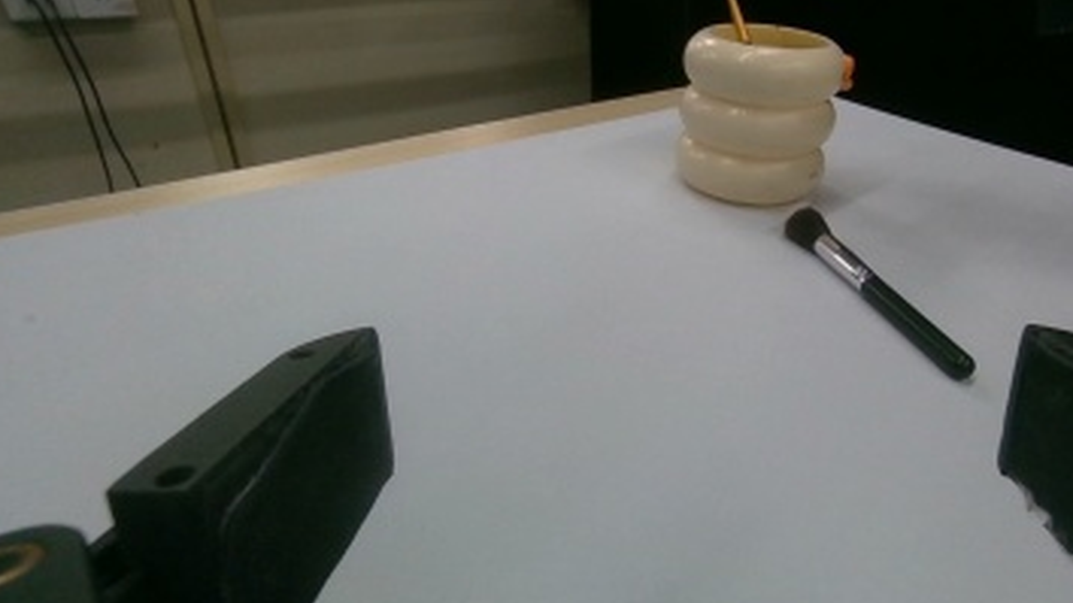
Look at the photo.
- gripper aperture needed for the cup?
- 10cm.
